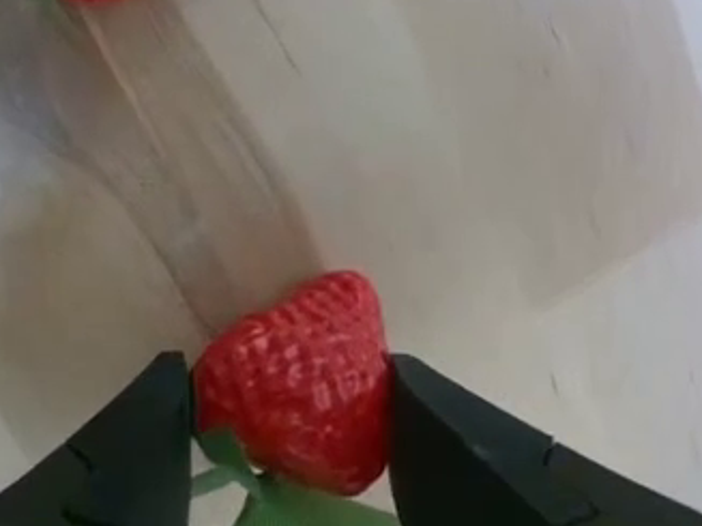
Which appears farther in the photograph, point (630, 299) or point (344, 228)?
point (630, 299)

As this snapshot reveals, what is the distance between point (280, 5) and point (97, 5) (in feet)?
0.090

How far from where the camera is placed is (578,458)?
79 millimetres

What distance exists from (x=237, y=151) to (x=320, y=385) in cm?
3.9

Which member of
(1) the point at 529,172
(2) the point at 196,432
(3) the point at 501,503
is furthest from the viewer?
(1) the point at 529,172

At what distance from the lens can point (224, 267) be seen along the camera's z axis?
0.373ft

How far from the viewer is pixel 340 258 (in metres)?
0.119

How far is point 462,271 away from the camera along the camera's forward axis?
12.8 cm

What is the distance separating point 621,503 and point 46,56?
0.305 feet

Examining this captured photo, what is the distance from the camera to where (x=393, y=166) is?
0.119 meters

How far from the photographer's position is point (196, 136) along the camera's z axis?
107 millimetres

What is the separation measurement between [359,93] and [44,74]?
0.161ft

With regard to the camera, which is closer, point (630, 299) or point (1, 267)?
point (1, 267)

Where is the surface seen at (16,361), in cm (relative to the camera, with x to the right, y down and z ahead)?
(-5.5, 1.6, 10.7)

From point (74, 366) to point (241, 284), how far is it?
0.031m

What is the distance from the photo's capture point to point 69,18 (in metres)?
0.098

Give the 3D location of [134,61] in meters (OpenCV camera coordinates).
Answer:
(-0.032, -0.030, 0.101)

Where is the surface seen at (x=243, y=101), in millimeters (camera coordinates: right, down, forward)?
(-17, -25, 108)

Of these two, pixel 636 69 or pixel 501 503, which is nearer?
pixel 501 503

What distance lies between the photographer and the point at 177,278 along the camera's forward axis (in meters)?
0.112

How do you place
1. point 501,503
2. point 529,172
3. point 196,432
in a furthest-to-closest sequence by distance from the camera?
1. point 529,172
2. point 196,432
3. point 501,503

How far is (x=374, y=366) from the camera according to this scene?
0.106 m

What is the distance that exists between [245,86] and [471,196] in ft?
0.142
